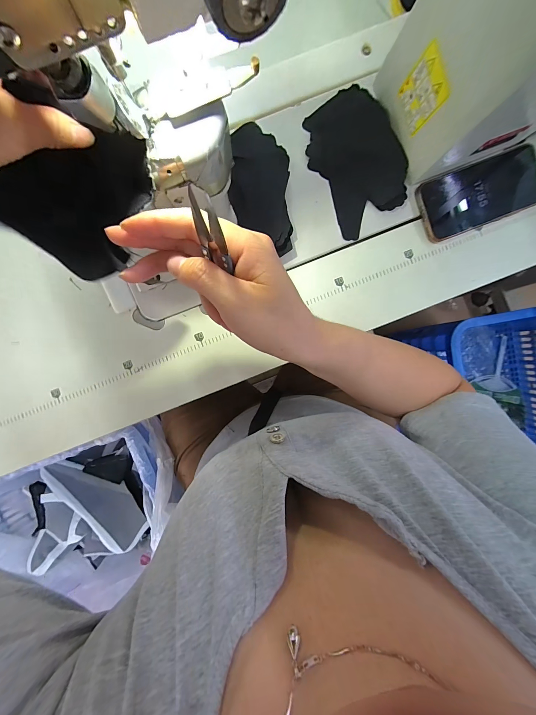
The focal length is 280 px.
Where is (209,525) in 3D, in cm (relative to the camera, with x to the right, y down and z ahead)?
(-4.2, 12.1, 19.9)

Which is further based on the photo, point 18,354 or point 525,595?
point 18,354

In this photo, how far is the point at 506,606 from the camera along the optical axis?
0.451 feet

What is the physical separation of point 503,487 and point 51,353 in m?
0.490

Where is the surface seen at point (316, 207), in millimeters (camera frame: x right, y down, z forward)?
(62, -193, 354)

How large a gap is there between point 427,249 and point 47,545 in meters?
0.934

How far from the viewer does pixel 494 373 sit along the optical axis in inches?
33.33

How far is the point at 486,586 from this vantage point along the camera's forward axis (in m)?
0.145

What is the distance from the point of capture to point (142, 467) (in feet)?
1.691

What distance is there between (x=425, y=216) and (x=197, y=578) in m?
0.447

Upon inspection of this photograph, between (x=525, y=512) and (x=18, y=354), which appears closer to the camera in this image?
(x=525, y=512)

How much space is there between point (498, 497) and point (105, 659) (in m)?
0.259

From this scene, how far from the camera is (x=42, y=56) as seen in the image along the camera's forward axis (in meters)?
0.097

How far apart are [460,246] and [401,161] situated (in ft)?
0.435

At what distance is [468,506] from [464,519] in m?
0.012

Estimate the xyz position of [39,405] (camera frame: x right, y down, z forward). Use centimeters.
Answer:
(-29.8, 6.3, 35.9)

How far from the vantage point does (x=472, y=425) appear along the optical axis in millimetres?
239

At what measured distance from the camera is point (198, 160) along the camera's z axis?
7.15 inches

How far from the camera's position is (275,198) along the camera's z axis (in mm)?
319

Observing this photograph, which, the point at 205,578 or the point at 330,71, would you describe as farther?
the point at 330,71

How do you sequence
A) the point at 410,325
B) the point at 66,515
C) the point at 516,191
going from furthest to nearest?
the point at 410,325 → the point at 66,515 → the point at 516,191

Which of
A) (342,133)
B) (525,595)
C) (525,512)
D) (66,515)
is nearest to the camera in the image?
(525,595)

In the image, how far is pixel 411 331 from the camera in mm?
728
